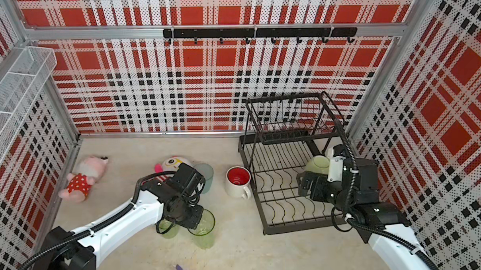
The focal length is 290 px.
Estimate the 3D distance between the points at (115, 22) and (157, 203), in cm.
63.6
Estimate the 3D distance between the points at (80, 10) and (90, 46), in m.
0.11
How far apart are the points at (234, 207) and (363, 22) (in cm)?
72.0
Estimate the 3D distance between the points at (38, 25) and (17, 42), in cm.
8.2
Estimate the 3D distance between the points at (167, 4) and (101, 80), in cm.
37.8
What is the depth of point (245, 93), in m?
1.14
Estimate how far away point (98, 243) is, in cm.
47.0
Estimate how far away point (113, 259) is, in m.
0.90
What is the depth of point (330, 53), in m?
1.00
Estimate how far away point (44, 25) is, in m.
0.91
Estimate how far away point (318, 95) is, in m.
1.01
